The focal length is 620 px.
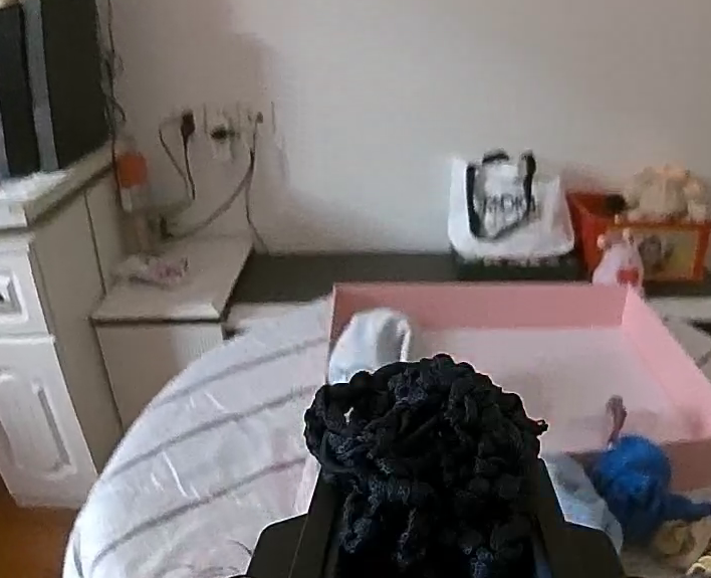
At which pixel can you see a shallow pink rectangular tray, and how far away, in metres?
(670, 358), 0.524 metres

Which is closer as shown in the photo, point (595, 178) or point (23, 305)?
point (23, 305)

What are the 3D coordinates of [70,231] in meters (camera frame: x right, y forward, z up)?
(-0.683, 1.415, 0.141)

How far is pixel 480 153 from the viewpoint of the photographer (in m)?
1.74

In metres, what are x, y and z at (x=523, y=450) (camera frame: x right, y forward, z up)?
(0.027, 0.097, -0.026)

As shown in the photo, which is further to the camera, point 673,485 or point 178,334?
point 178,334

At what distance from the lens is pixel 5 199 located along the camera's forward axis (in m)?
1.26

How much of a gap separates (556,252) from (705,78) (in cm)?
71.8

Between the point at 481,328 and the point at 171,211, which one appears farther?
the point at 171,211

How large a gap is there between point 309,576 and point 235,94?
1762mm

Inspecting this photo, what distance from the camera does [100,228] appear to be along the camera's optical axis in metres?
1.55

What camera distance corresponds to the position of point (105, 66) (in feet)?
5.46

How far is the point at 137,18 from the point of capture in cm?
162.5

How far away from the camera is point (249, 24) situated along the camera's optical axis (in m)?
1.63

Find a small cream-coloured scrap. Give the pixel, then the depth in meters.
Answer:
(690, 544), 0.343 meters

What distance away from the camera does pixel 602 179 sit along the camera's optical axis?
1.75m

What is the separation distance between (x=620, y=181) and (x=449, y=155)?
51.5 centimetres

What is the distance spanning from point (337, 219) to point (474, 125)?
0.47m

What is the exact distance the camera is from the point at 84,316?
147.4 centimetres
